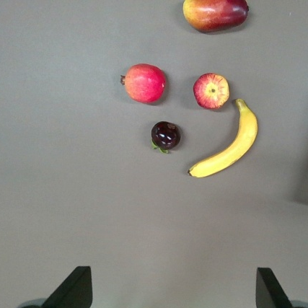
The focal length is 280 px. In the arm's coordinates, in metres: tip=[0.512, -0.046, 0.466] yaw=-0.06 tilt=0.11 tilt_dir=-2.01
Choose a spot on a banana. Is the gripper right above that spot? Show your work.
Banana: at (240, 145)
Where the gripper would land: (194, 166)
Gap right in the image ≈ 0.097 m
Gap up in the image ≈ 0.044 m
Image right, in the arm's axes = (cos(yaw), sin(yaw)) = (cos(-0.06), sin(-0.06)) = (0.998, -0.060)
Image up, in the arm's axes = (-sin(yaw), cos(yaw)) = (0.060, 0.998)
Move = gap right × image right + gap up × image up = 0.097 × (0.998, -0.060) + 0.044 × (0.060, 0.998) = (0.099, 0.038) m
Target = tip + move = (0.512, -0.046) + (0.099, 0.038) = (0.611, -0.008) m
Length of the move = √(0.099² + 0.038²) = 0.106 m
Lined up (within 0.02 m)? 0.106 ≥ 0.02, so no
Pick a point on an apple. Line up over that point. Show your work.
Apple: at (211, 90)
Where the gripper would land: (194, 166)
Gap right in the image ≈ 0.037 m
Gap up in the image ≈ 0.151 m
Image right, in the arm's axes = (cos(yaw), sin(yaw)) = (cos(-0.06), sin(-0.06)) = (0.998, -0.060)
Image up, in the arm's axes = (-sin(yaw), cos(yaw)) = (0.060, 0.998)
Move = gap right × image right + gap up × image up = 0.037 × (0.998, -0.060) + 0.151 × (0.060, 0.998) = (0.046, 0.148) m
Target = tip + move = (0.512, -0.046) + (0.046, 0.148) = (0.558, 0.102) m
Length of the move = √(0.046² + 0.148²) = 0.155 m
Lined up already (within 0.02 m)? 0.155 ≥ 0.02, so no
